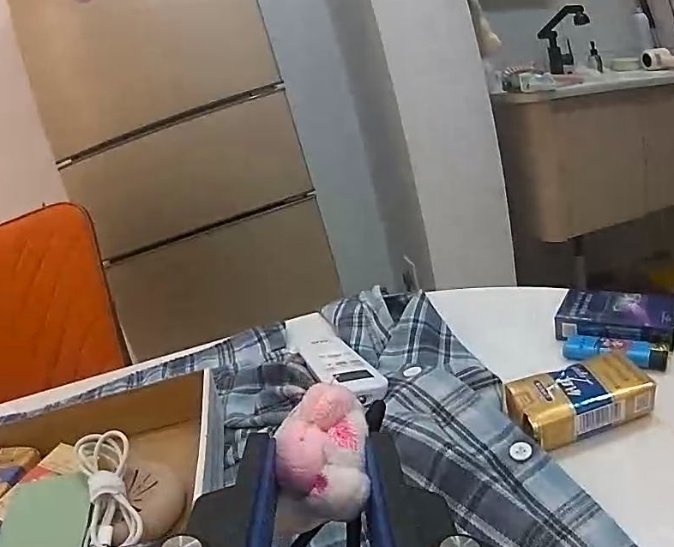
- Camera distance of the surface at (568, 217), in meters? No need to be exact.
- About 1.4 m.
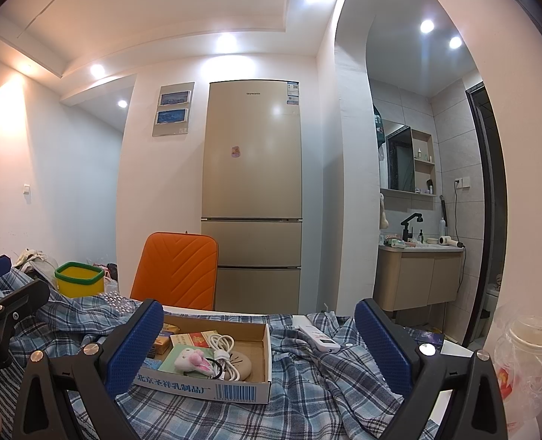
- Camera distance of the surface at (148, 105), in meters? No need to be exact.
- About 1.7 m.
